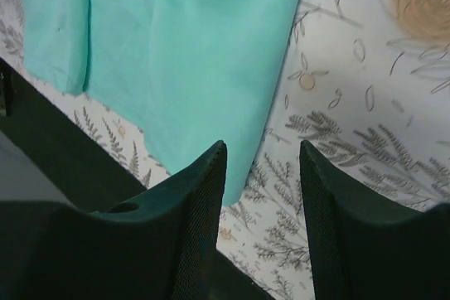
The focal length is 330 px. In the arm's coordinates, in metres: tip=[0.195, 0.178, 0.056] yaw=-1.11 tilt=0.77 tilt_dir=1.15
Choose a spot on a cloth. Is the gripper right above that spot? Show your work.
Cloth: pixel (161, 3)
Going straight down, the gripper lands at: (305, 117)
Gap right in the image ≈ -0.103 m
Gap up in the image ≈ 0.062 m
Image right, in the arm's axes = (cos(yaw), sin(yaw)) = (cos(-1.11), sin(-1.11)) = (0.445, -0.896)
Image up, in the arm's axes = (-sin(yaw), cos(yaw)) = (0.896, 0.445)
Move = gap right · image right + gap up · image up = -0.103 · (0.445, -0.896) + 0.062 · (0.896, 0.445) = (0.010, 0.120) m
Goal = tip + move = (0.195, 0.178) + (0.010, 0.120) = (0.205, 0.298) m
Length of the move = √(0.010² + 0.120²) = 0.120 m
Lined up (within 0.02 m)? 0.120 ≥ 0.02, so no
